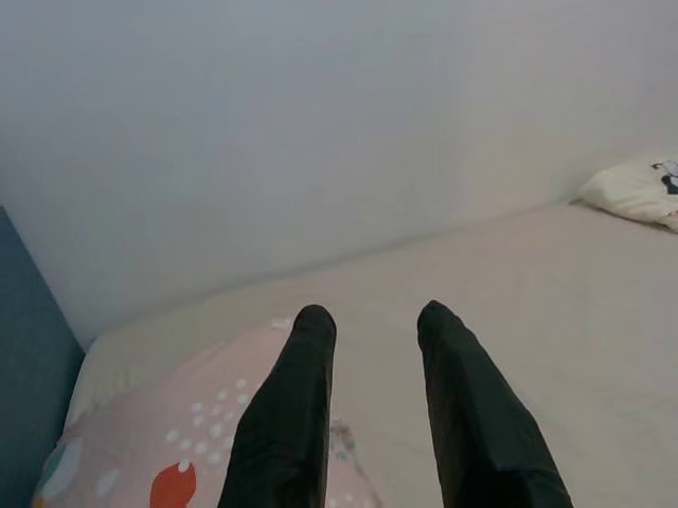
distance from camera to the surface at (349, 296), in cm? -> 87.3 centimetres.
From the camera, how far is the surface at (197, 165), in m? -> 0.821 metres.
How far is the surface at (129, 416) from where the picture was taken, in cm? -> 49.2 centimetres.
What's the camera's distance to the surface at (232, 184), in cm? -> 85.1 centimetres.
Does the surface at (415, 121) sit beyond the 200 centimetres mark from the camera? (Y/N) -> N.
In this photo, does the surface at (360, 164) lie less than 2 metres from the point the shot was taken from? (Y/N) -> Y.
